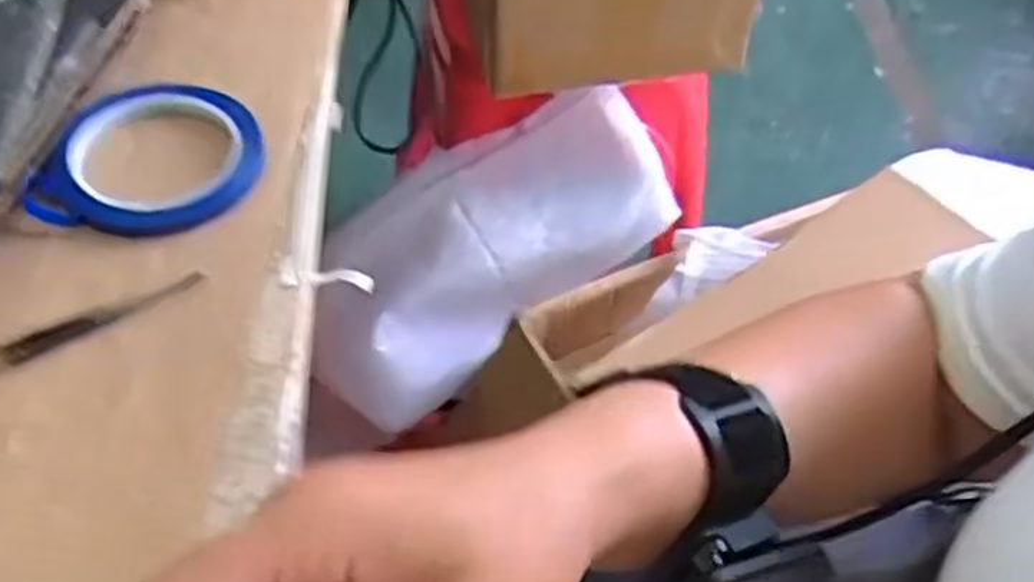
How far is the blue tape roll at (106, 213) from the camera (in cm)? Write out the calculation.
Edge pixels: (47, 155), (263, 173)
Actual size ≈ 10.6 cm
Apparent size = √((263 - 47)² + (173 - 155)²) = 217 px
Focal length ≈ 990 px
Depth = focal length · actual size / apparent size = 990 · 10.6 / 217 = 48.4 cm
